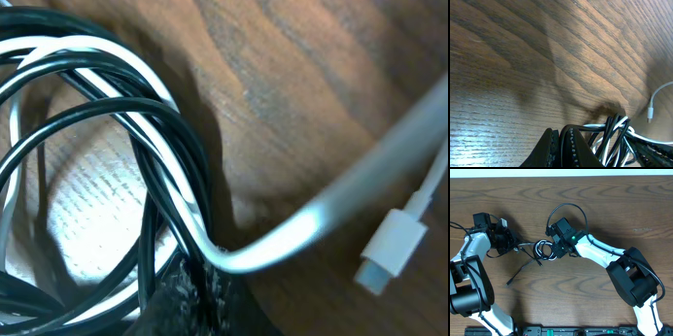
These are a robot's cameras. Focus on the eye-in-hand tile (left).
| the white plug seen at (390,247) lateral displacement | 5.3 centimetres to the right. |
